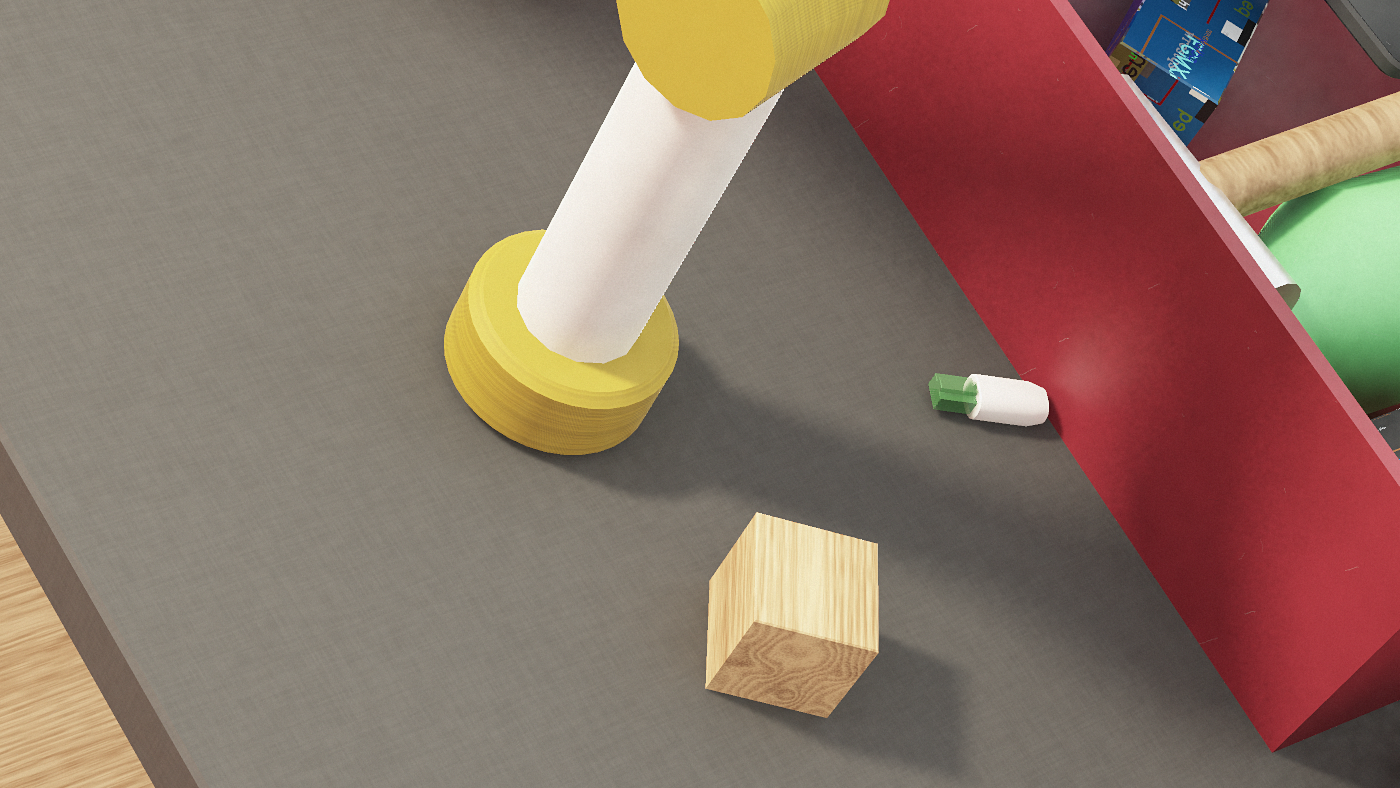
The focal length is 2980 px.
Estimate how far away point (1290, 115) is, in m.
1.257
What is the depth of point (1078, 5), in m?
1.248
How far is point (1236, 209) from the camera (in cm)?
108.0
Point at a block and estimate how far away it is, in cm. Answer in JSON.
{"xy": [792, 616], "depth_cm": 94.5}
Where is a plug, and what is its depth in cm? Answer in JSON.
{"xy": [990, 398], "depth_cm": 107.9}
